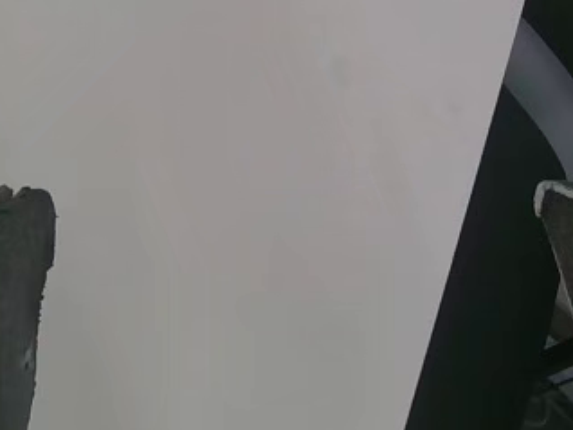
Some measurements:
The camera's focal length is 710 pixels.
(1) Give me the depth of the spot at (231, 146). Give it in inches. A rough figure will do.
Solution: Around 8 inches
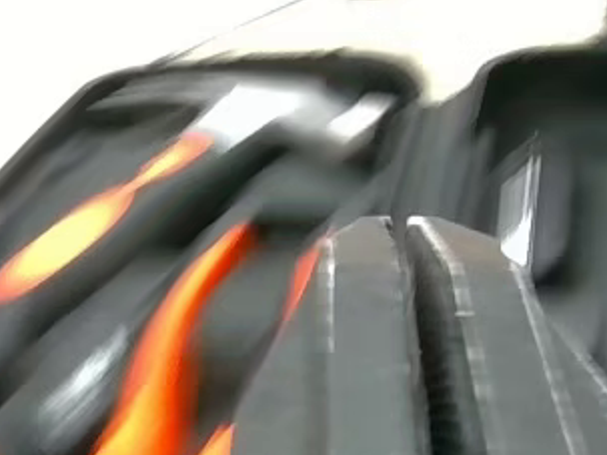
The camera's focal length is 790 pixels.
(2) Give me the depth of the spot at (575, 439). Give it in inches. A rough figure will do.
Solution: Around 2 inches
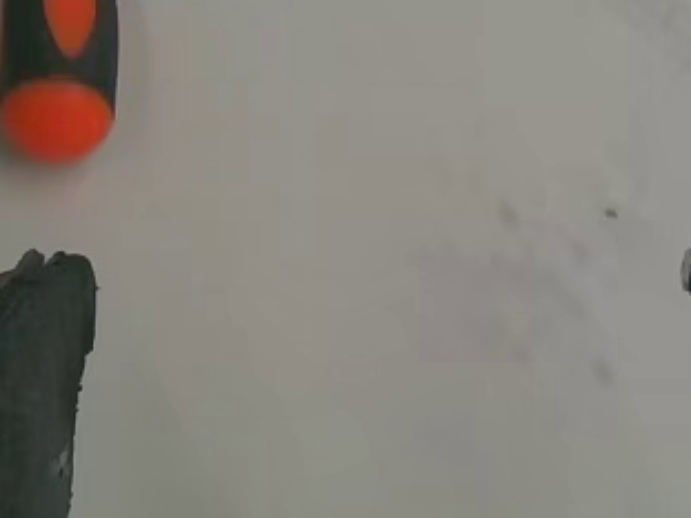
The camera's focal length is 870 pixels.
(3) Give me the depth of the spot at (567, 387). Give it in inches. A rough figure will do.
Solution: Around 9 inches
